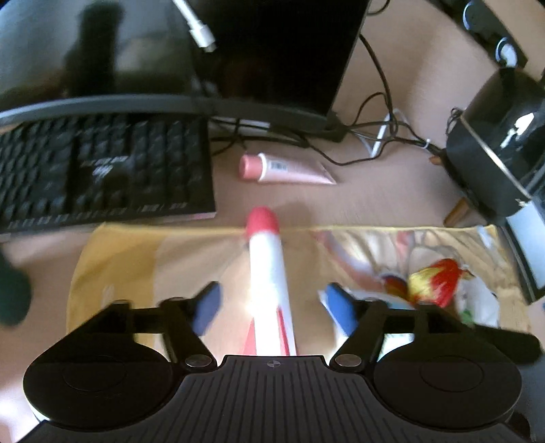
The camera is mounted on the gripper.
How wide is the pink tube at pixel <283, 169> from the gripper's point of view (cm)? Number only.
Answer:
3.0
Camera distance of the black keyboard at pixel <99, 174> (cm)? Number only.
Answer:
20.0
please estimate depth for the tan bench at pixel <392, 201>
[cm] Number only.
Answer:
34.7
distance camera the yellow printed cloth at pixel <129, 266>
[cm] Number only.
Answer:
19.2
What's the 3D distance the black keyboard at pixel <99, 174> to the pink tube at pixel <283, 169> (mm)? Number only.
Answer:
198
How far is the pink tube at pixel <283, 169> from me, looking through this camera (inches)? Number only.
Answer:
11.3
